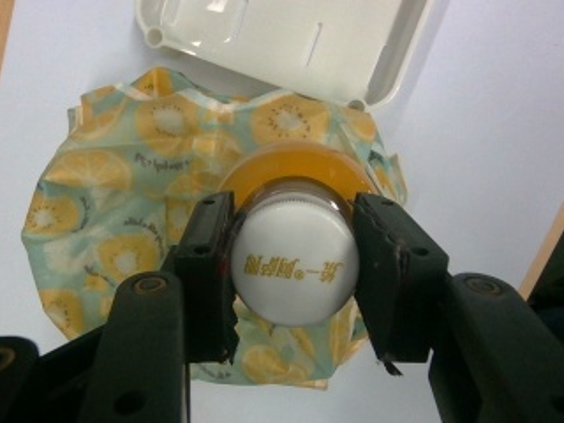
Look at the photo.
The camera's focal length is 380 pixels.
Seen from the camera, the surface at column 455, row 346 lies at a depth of 0.070 m.
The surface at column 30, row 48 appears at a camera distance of 0.326 m.
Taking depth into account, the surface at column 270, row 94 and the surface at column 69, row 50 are 0.215 m apart.
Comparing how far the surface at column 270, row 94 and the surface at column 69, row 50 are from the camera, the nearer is the surface at column 270, row 94.
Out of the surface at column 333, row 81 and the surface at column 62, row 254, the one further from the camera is the surface at column 333, row 81.
